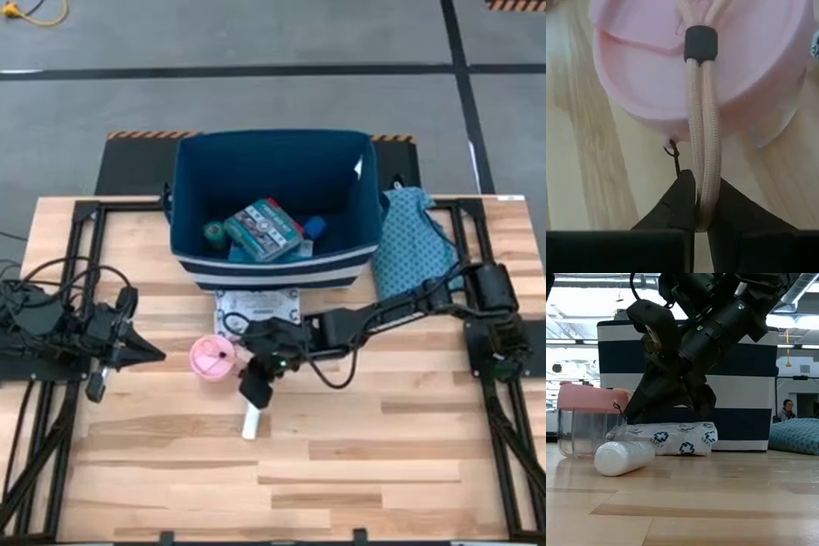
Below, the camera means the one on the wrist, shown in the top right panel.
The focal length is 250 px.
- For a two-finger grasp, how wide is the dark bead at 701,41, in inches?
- 0.5 in wide.
